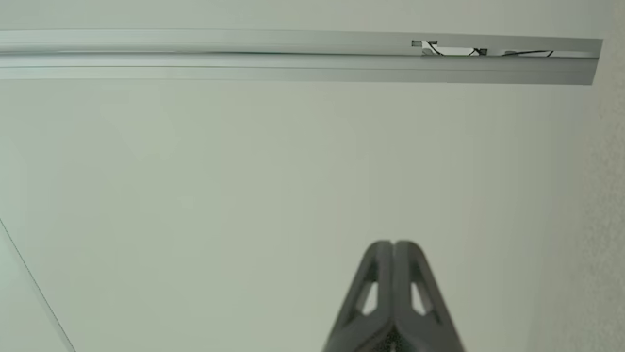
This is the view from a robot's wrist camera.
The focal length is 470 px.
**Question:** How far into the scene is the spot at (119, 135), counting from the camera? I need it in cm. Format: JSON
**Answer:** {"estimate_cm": 80.0}

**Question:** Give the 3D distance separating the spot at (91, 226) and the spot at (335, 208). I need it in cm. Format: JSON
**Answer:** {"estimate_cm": 44.6}

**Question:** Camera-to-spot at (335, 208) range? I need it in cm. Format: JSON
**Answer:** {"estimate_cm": 79.6}

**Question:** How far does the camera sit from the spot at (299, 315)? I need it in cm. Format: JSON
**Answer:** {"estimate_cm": 94.5}

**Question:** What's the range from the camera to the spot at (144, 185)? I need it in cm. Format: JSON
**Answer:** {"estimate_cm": 84.2}

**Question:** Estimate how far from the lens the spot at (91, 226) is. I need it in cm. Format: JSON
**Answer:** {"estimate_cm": 90.7}

